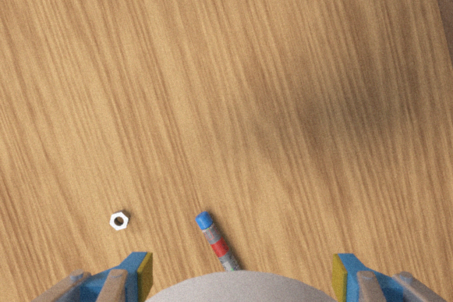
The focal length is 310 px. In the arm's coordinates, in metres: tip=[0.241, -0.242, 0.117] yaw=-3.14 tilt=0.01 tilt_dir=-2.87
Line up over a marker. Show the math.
Marker: at (217, 242)
Going straight down, the gripper lands at: (242, 188)
Gap right in the picture ≈ -0.019 m
Gap up in the picture ≈ -0.040 m
Picture right, in the arm's axes = (cos(yaw), sin(yaw)) = (cos(-3.14), sin(-3.14)) = (-1.000, -0.002)
Picture up, in the arm's axes = (-sin(yaw), cos(yaw)) = (0.002, -1.000)
Move = gap right × picture right + gap up × picture up = -0.019 × (-1.000, -0.002) + (-0.040) × (0.002, -1.000) = (0.019, 0.040) m
New position = tip + move = (0.241, -0.242) + (0.019, 0.040) = (0.260, -0.202) m
Length of the move = √(0.019² + 0.040²) = 0.044 m
Already lined up (within 0.02 m)? 0.044 ≥ 0.02, so no
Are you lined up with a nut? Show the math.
Nut: at (118, 224)
Going straight down, the gripper lands at: (242, 188)
Gap right in the picture ≈ -0.098 m
Gap up in the picture ≈ -0.029 m
Picture right, in the arm's axes = (cos(yaw), sin(yaw)) = (cos(-3.14), sin(-3.14)) = (-1.000, -0.002)
Picture up, in the arm's axes = (-sin(yaw), cos(yaw)) = (0.002, -1.000)
Move = gap right × picture right + gap up × picture up = -0.098 × (-1.000, -0.002) + (-0.029) × (0.002, -1.000) = (0.098, 0.029) m
New position = tip + move = (0.241, -0.242) + (0.098, 0.029) = (0.339, -0.213) m
Length of the move = √(0.098² + 0.029²) = 0.102 m
Lined up (within 0.02 m)? 0.102 ≥ 0.02, so no
